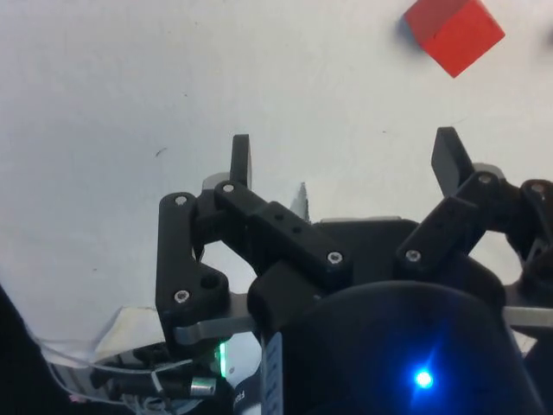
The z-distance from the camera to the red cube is 15.8 inches.
